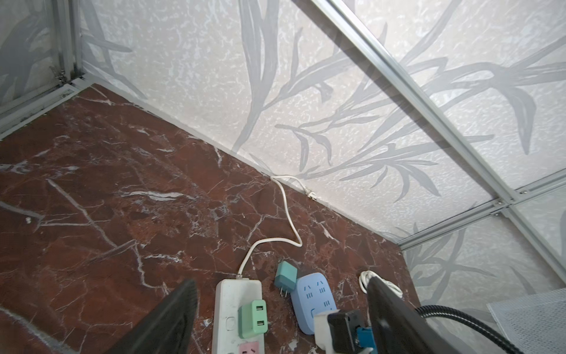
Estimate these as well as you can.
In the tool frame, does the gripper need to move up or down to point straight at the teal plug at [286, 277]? down
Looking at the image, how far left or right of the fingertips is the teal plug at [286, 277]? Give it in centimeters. 1.2 cm to the right
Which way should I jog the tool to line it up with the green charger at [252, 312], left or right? left
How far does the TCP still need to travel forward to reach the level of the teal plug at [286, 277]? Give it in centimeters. about 22.5 cm
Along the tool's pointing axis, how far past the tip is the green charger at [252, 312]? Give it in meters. about 0.117 m
